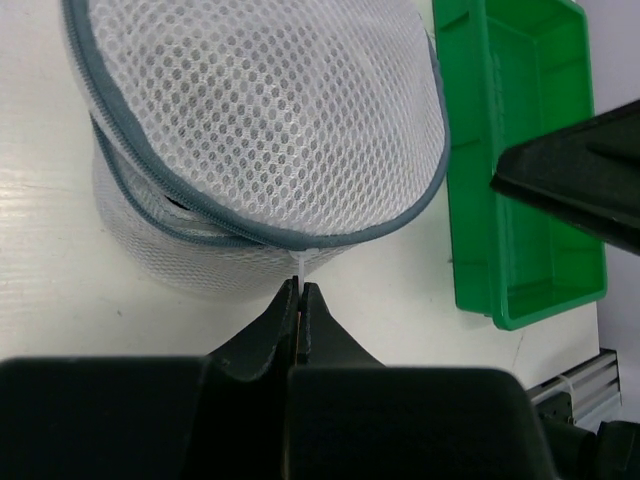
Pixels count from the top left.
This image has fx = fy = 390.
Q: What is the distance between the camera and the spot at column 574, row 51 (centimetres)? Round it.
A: I'd say 50 centimetres.
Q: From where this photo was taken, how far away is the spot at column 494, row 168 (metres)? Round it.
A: 0.36 metres.
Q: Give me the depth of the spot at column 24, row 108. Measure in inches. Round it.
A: It's roughly 8 inches from the lens.
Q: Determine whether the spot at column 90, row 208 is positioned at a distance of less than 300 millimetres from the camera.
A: yes
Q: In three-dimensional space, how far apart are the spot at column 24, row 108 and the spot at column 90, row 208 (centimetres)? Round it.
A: Roughly 6 centimetres.
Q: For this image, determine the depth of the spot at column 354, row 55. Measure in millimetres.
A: Its depth is about 140 millimetres.
